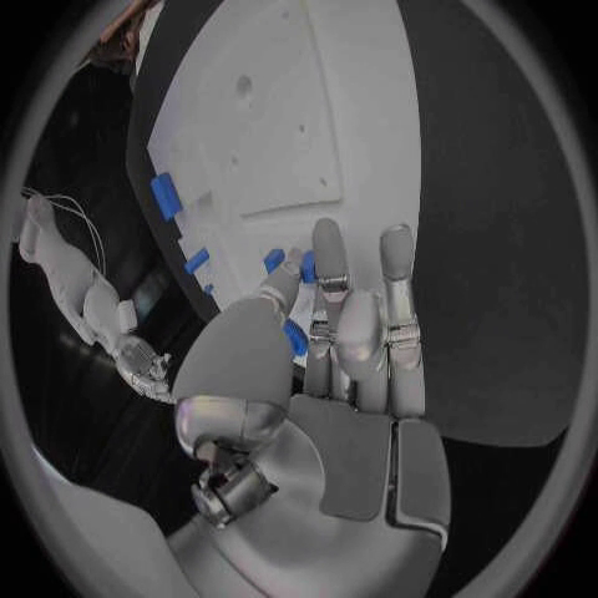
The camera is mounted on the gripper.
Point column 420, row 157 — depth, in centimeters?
6.5 cm

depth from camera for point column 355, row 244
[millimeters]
115 mm

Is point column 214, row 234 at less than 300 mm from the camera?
yes

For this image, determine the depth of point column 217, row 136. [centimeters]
11.2 cm

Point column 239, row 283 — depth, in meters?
0.238 m

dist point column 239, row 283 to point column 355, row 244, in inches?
7.1 in

